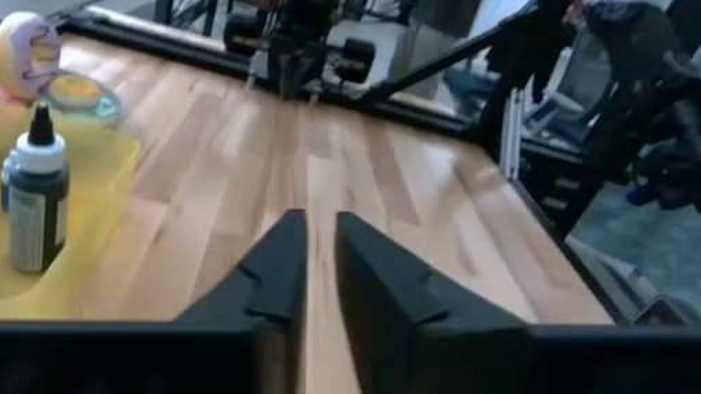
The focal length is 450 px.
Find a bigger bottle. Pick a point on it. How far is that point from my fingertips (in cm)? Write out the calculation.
Where the fingertips would meet: pixel (328, 234), depth ~ 11.0 cm
Bigger bottle: pixel (39, 179), depth ~ 27.4 cm
Ahead = object depth - fingertip depth = 27.4 - 11.0 = 16.4 cm
Right of the fingertips ~ -16.2 cm
Down from the fingertips ~ -0.5 cm
Straight-line distance = sqrt(ahead**2 + right**2 + down**2) = sqrt(16.4**2 + (-16.2)**2 + (-0.5)**2) = 23.1 cm
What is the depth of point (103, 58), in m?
0.61
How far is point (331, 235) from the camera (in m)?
0.41
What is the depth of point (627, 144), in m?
0.83
